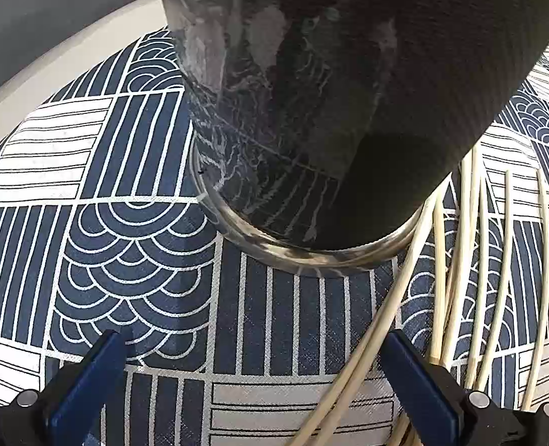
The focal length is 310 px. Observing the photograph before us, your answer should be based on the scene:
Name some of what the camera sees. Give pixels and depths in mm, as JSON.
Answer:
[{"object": "tall black cylindrical holder", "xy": [343, 85], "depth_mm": 49}]

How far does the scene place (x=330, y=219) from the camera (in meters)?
0.093

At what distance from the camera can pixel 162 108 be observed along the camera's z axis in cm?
15.7

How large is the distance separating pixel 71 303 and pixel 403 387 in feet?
0.445

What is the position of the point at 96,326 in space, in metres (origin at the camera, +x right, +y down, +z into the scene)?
(-0.072, 0.041, 0.106)

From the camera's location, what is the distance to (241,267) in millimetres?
122

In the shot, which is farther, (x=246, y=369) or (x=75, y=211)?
(x=75, y=211)

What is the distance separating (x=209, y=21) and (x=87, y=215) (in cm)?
11.4

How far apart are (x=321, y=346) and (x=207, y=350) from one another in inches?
1.72

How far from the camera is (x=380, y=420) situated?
99 millimetres

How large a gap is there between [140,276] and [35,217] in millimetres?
72

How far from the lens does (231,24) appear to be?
0.047m

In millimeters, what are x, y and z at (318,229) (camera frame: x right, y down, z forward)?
(14, 2, 100)

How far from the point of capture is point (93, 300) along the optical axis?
11.1 cm

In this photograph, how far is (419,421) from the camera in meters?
0.074

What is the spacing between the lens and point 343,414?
10.0cm

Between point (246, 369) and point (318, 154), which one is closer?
point (318, 154)

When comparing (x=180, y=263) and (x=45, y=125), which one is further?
(x=45, y=125)
